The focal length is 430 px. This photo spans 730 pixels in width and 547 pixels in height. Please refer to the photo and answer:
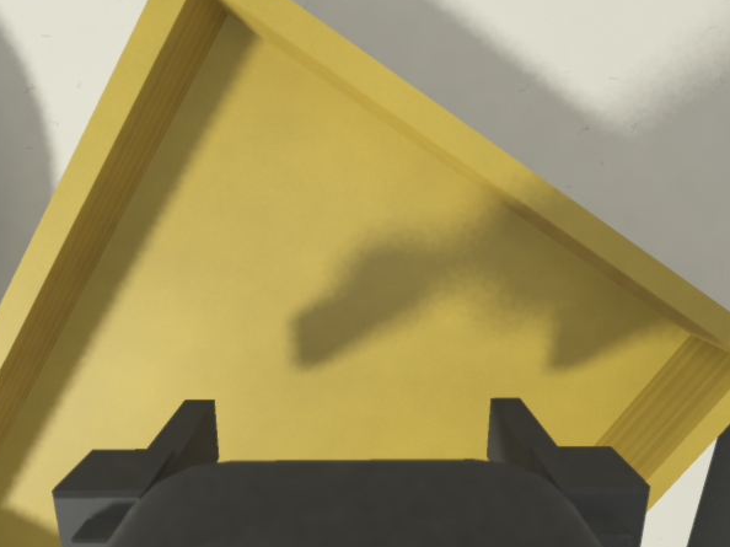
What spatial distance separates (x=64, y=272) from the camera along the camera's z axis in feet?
0.420

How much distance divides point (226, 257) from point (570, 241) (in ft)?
0.354

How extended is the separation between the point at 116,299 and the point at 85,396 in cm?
4.0

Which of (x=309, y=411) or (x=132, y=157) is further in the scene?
(x=309, y=411)

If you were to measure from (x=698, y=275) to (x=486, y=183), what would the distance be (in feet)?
0.289

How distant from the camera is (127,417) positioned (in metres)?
0.157

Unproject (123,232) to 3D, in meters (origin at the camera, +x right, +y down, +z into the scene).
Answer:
(-0.080, -0.013, 0.143)

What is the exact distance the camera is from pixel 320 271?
5.76 inches

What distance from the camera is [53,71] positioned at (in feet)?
0.444

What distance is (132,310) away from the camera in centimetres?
14.8

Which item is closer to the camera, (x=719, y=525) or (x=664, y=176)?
(x=664, y=176)

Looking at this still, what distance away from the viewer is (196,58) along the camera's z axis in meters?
0.127

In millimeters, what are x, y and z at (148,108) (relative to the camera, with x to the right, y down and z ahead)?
(-60, -45, 119)

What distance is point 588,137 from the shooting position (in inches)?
5.58

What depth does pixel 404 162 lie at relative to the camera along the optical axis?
0.140m

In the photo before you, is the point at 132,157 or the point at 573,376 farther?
the point at 573,376
